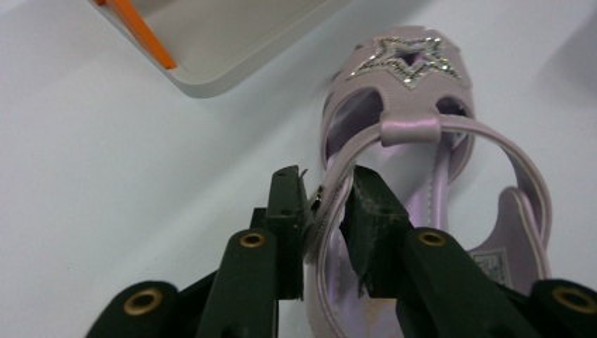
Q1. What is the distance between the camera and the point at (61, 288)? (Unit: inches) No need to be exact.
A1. 6 inches

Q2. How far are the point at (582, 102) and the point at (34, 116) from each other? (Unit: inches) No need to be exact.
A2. 13 inches

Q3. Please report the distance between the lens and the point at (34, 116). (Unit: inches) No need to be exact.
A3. 8 inches

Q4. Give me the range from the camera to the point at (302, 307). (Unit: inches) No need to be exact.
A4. 5 inches

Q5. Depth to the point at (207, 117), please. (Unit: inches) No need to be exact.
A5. 7 inches

